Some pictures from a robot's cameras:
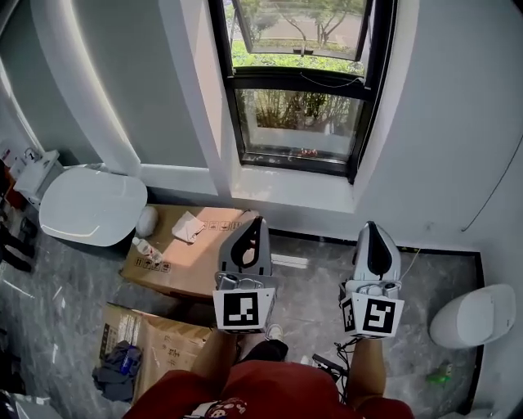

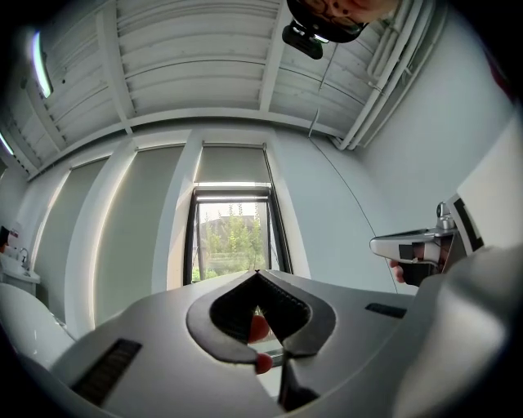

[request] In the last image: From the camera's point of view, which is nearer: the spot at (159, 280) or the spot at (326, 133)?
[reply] the spot at (159, 280)
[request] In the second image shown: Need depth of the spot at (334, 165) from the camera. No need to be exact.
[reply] roughly 1.3 m
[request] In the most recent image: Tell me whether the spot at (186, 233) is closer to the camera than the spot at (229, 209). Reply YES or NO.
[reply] YES
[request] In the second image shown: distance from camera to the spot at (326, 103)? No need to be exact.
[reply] roughly 1.2 m
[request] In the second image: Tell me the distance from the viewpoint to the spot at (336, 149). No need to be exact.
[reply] roughly 1.5 m
